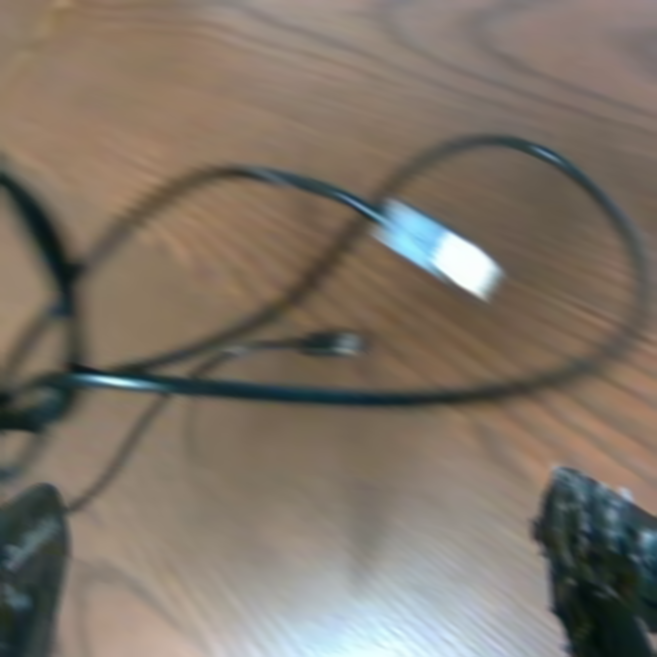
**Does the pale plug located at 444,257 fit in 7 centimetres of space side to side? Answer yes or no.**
Yes

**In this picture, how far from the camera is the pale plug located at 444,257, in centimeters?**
34.6

